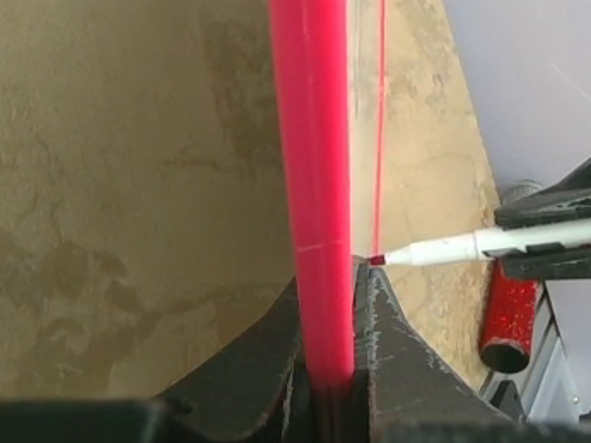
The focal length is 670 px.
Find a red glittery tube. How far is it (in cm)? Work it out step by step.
Position in the image: (513, 300)
Edge pixels: (486, 315), (533, 324)
Span in pixels = √((533 - 486)² + (324 - 315)²) = 48 px
True span ≈ 4.0 cm
Depth = focal length · true span / span in pixels = 670 · 4.0 / 48 = 55.8 cm
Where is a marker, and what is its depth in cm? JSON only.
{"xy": [491, 243], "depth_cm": 20.6}
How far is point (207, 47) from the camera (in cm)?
31.4
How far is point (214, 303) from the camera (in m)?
0.279
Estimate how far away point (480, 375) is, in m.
0.529
